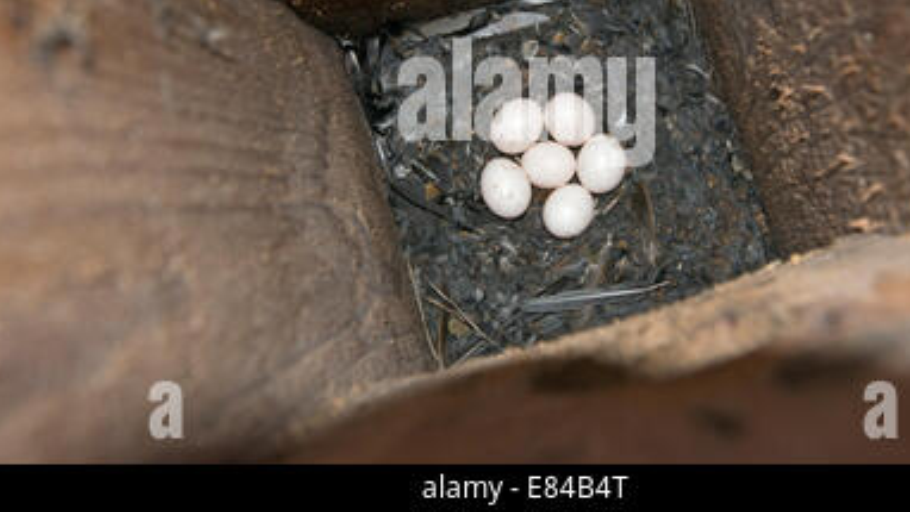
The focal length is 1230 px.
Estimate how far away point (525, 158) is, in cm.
70.3
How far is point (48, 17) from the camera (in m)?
0.458
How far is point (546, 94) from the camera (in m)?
0.720
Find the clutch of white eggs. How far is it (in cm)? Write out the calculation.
Pixel: (551, 163)
Opposite edges: (491, 141), (620, 179)
Size in the image = √((620 − 491)² + (179 − 141)²) = 134 px
Physical size ≈ 7.6 cm
Depth = focal length × physical size ÷ size in the image = 1230 × 7.6 ÷ 134 = 69.8 cm
